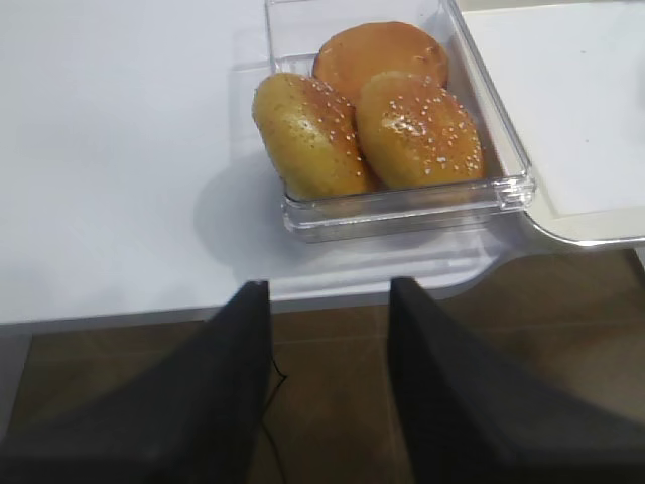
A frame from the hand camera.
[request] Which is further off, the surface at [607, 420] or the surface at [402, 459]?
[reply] The surface at [402, 459]
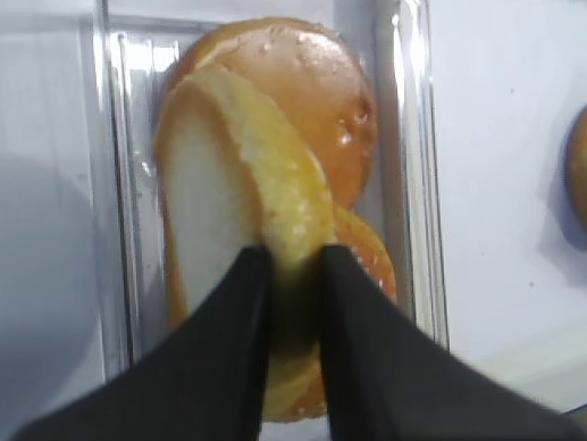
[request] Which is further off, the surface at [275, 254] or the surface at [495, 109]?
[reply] The surface at [495, 109]
